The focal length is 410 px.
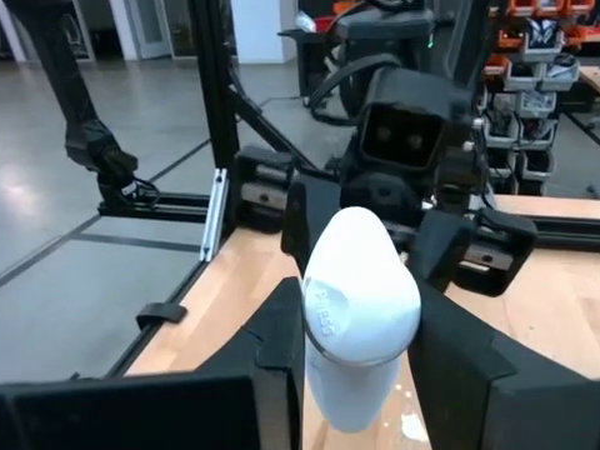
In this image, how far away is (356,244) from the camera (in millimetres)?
102

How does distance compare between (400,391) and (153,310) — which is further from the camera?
(153,310)

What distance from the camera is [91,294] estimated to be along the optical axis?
6.580 feet

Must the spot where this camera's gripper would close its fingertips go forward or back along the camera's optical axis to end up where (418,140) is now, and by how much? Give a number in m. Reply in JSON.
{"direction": "forward", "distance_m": 0.121}

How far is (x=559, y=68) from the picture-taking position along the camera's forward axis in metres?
1.90

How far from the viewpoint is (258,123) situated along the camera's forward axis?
64.7 cm

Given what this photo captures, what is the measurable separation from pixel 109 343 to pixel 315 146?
6.930 ft

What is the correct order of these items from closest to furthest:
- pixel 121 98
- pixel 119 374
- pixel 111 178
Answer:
pixel 119 374, pixel 111 178, pixel 121 98

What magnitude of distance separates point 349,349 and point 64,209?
3178mm

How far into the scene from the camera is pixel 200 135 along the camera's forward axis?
3800mm

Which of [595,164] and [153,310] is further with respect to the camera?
[595,164]

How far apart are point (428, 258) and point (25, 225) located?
3.04m

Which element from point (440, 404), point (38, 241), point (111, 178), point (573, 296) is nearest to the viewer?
point (440, 404)

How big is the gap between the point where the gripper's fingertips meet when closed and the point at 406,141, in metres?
0.15

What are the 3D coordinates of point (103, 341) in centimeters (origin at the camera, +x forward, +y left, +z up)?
(171.4, 81.4, -48.6)

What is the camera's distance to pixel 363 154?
247mm

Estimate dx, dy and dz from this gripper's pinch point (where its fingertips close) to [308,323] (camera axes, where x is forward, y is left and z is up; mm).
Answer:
(-31, 15, 1)

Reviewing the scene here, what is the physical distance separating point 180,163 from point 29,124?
8.647 ft

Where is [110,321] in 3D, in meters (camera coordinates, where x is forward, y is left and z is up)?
(1.821, 0.831, -0.428)

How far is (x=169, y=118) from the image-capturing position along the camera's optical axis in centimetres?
432.9

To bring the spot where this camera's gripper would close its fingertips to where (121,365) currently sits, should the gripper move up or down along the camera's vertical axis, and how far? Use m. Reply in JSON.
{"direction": "down", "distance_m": 0.140}

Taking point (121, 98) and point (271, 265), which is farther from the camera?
point (121, 98)

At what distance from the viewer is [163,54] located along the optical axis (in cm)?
615.0

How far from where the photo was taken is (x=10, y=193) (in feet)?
10.30

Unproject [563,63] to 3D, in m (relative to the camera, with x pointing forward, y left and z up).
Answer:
(1.898, -1.289, 0.793)

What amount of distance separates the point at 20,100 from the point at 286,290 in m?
6.88

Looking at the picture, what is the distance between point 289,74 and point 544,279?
503.9 centimetres
